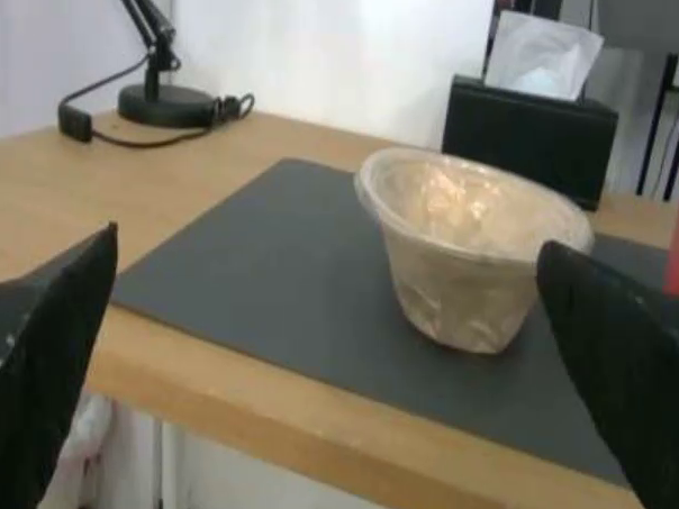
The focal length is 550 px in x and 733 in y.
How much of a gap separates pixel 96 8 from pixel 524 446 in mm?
933

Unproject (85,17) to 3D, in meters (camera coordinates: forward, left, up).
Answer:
(0.950, 0.461, 0.324)

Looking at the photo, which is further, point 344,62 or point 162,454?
point 162,454

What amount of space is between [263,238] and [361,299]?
108 millimetres

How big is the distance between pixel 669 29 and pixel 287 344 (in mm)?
1902

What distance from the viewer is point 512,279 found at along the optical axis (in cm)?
30.3

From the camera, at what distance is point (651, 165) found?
8.916ft

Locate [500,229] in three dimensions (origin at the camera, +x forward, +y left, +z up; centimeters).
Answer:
(43.2, -12.2, 1.4)

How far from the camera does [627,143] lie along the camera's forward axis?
2878 millimetres

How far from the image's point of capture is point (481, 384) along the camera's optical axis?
13.18 inches

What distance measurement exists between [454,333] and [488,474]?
0.084 metres

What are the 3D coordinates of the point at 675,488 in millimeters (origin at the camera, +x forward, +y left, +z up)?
(93, -54, -28)

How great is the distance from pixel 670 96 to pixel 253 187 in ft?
8.408

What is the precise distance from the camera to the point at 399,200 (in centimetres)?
42.3

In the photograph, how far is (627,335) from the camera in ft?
0.335

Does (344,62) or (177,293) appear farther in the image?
(344,62)

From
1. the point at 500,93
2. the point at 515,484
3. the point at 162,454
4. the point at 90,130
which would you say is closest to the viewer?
the point at 515,484

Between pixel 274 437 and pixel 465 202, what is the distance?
0.792 feet

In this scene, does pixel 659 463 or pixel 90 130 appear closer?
pixel 659 463

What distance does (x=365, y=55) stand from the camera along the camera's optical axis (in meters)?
0.892

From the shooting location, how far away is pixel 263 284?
0.394 metres

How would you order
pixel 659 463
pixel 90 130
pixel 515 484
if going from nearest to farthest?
pixel 659 463
pixel 515 484
pixel 90 130

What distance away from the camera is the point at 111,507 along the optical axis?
120.9cm
